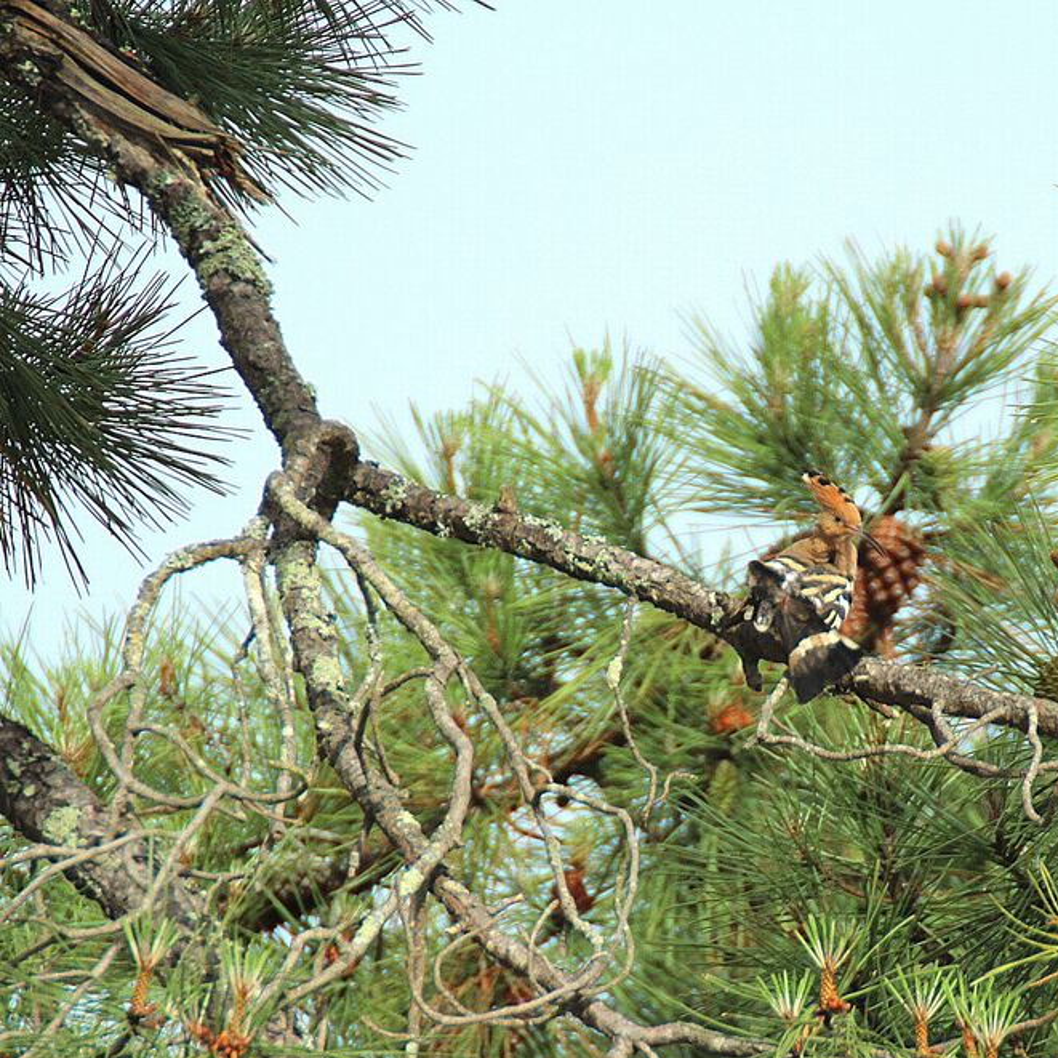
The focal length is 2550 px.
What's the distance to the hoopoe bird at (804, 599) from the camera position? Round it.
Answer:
Its depth is about 200 centimetres.
